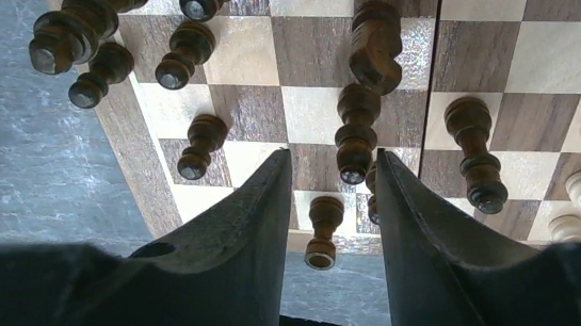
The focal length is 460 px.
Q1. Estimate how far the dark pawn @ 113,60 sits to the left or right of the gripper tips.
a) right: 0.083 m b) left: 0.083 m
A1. b) left: 0.083 m

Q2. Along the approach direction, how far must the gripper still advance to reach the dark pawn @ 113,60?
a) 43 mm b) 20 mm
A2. a) 43 mm

